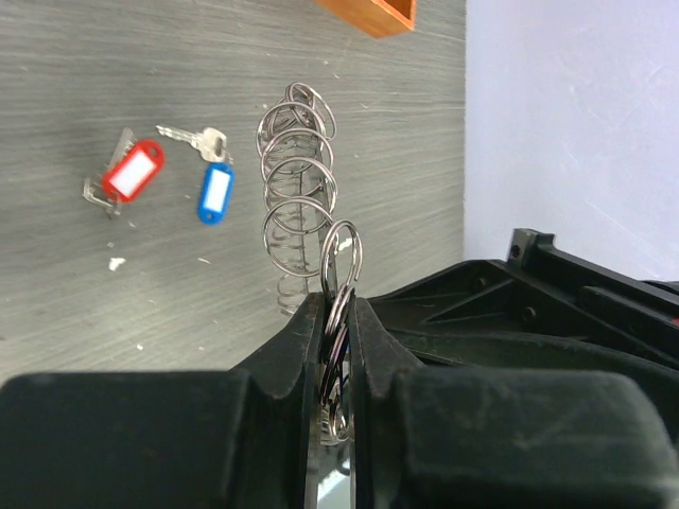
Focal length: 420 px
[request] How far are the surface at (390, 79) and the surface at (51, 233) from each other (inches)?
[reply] 14.6 in.
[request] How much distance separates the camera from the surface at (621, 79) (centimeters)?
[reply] 52.4 cm.
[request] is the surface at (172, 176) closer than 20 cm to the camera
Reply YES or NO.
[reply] NO.
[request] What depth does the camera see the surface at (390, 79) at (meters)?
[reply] 0.467 m.
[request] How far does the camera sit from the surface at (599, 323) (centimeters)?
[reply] 14.0 cm.
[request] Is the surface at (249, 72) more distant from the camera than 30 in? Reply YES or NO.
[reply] NO.
